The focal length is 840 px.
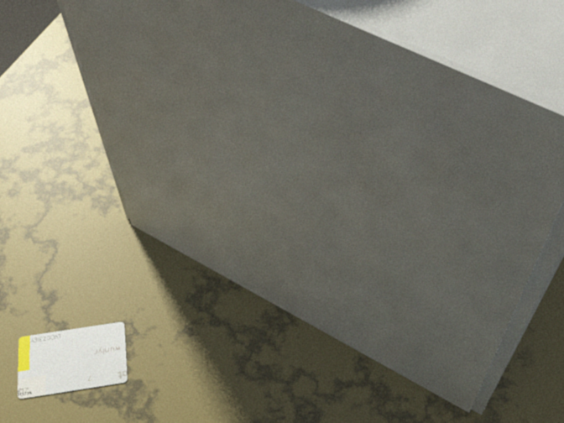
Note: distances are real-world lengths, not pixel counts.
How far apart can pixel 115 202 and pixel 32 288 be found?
107 mm

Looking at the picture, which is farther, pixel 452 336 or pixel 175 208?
pixel 175 208

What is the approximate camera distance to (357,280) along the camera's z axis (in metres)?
0.599

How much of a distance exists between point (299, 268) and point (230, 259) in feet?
0.269

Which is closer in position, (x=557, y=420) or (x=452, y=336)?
(x=452, y=336)

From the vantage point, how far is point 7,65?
1.881 metres

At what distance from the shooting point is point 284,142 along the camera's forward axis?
1.702ft

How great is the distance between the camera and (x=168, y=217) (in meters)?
0.704

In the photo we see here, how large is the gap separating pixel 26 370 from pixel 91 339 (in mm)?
56

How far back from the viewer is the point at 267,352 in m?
0.689

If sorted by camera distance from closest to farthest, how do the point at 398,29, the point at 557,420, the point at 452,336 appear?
the point at 398,29 → the point at 452,336 → the point at 557,420

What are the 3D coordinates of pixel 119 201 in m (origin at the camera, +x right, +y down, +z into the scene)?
(-0.148, -0.010, 0.777)

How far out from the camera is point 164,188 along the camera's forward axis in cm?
66.5

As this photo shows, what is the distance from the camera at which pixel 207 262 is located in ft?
2.386

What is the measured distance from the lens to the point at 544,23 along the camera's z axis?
15.97 inches

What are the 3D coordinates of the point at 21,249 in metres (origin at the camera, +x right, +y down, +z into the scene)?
(-0.229, 0.034, 0.750)

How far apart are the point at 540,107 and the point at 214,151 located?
258mm

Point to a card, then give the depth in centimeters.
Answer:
(71, 360), 68.9 centimeters
